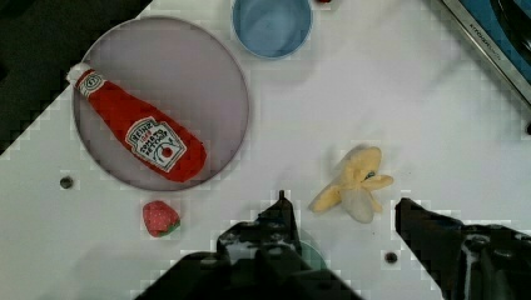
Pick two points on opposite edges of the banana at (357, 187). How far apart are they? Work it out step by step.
True size: about 7.6 cm
Edges: (337, 173), (378, 202)
Size in pixels = sqrt((378 - 337)^2 + (202 - 173)^2) = 50 px
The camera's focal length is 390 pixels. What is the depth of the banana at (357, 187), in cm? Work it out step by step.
Distance from the camera = focal length * true size / size in pixels = 390 * 7.6 / 50 = 59.3 cm
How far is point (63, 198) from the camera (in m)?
0.57
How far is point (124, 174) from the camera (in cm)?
56.2
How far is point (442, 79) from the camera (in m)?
0.59
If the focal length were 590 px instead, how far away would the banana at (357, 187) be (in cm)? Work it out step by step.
Distance from the camera = focal length * true size / size in pixels = 590 * 7.6 / 50 = 89.7 cm
